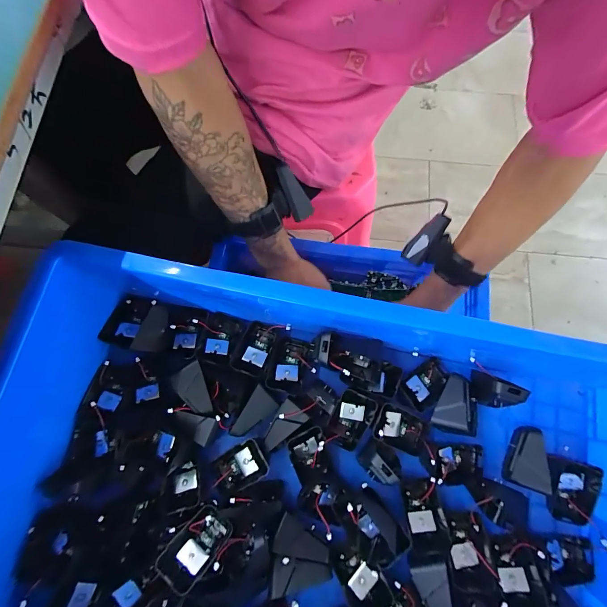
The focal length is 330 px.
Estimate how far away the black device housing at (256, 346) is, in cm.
41.4
